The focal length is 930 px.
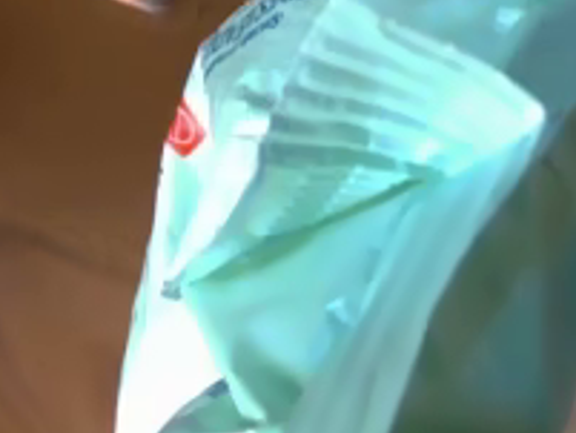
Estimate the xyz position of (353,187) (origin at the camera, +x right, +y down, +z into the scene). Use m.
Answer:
(0.006, -0.003, 0.087)

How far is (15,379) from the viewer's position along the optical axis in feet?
1.476

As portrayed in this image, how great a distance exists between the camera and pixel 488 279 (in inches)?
2.85

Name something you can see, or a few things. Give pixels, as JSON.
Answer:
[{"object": "green pouch", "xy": [391, 213]}]

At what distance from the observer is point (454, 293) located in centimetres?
7.1

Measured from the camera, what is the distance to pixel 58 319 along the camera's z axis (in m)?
0.435

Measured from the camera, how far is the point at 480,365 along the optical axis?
71 millimetres

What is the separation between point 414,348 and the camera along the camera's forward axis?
0.226 feet

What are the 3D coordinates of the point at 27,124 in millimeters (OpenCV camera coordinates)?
(-127, -45, 458)

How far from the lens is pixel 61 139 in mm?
442

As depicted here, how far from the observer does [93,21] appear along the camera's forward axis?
43.5 centimetres
